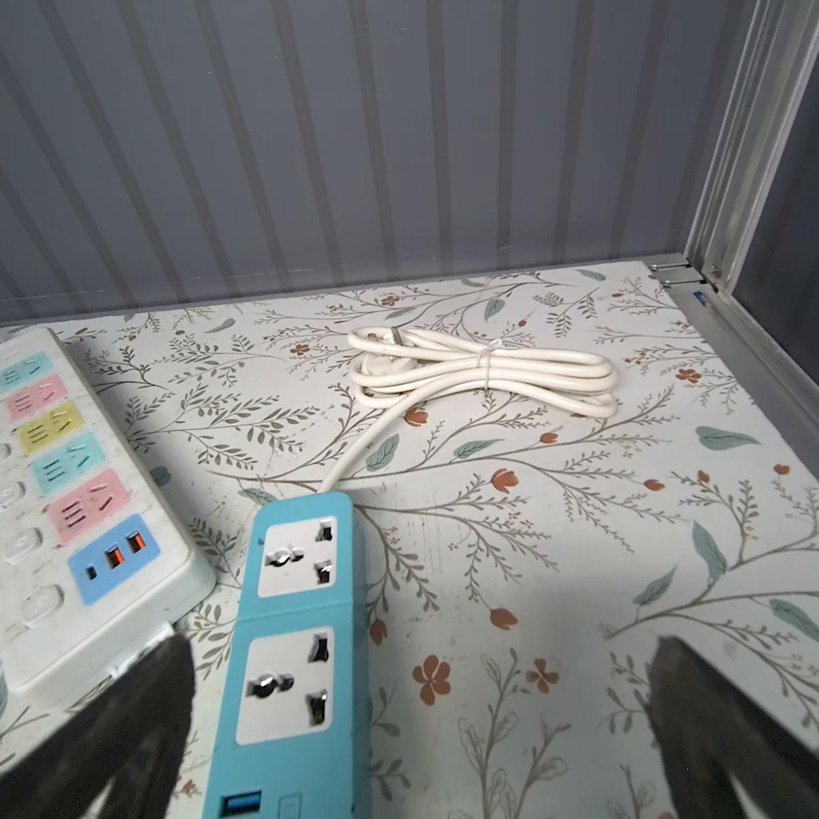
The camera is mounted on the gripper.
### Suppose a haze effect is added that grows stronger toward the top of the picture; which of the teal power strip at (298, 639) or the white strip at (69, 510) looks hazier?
the white strip

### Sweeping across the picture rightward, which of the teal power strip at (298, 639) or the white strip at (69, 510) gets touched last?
the teal power strip

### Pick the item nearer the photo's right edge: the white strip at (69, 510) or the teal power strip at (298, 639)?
the teal power strip

